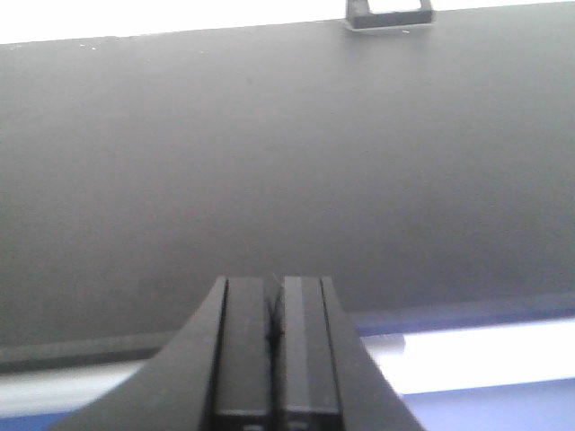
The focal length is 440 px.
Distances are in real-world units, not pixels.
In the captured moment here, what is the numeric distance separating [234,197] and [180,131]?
0.551 ft

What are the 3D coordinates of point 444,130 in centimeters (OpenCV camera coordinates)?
(17.8, -6.9, 47.4)

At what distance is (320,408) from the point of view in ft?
0.238

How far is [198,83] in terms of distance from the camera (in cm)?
65.5

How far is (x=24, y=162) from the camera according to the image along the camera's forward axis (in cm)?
47.7

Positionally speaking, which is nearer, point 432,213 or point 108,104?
point 432,213

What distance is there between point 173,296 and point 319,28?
27.90 inches

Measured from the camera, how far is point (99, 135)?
1.730 ft

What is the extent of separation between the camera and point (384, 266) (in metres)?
0.306

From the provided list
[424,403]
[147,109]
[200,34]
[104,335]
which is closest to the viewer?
[104,335]

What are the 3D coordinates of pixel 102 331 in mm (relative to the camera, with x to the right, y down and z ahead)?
(-107, 84, 275)

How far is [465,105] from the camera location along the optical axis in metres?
0.521

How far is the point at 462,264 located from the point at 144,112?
432 mm

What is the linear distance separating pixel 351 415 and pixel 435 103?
51.6cm

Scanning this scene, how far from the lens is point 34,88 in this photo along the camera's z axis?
2.223ft

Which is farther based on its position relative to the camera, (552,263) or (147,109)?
(147,109)

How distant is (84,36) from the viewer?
0.952 meters

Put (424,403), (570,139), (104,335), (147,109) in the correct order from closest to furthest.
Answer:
(104,335) → (424,403) → (570,139) → (147,109)

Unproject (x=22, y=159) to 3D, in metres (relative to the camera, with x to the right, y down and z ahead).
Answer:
(-0.276, -0.039, 0.486)

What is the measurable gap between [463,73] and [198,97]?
36.4 centimetres

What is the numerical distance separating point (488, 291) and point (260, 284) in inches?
8.66

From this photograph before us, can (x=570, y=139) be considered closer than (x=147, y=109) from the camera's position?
Yes

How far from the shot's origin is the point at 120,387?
0.250 ft
